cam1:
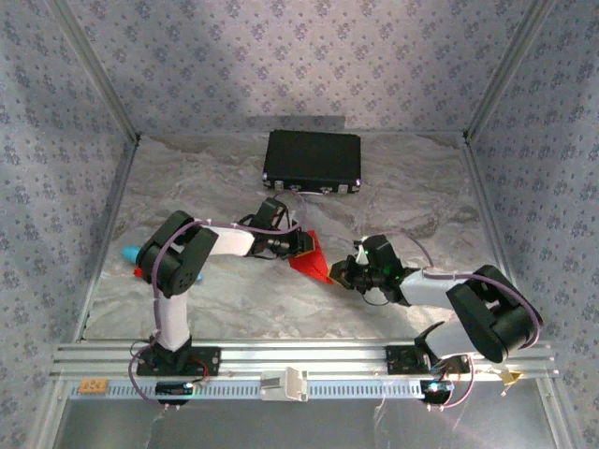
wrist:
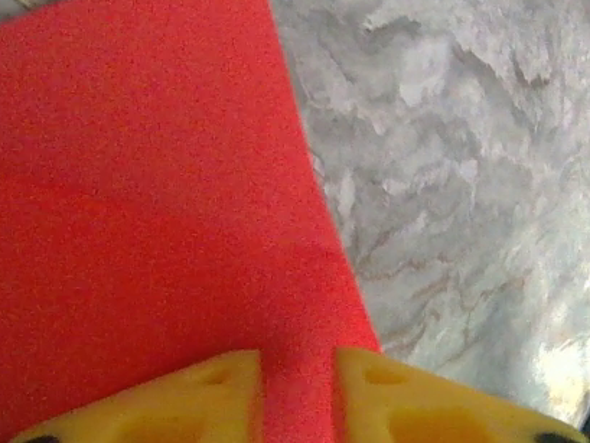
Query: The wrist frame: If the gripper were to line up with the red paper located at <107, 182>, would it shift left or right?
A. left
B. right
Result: A
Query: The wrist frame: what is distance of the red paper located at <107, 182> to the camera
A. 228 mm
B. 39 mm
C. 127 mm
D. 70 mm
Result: D
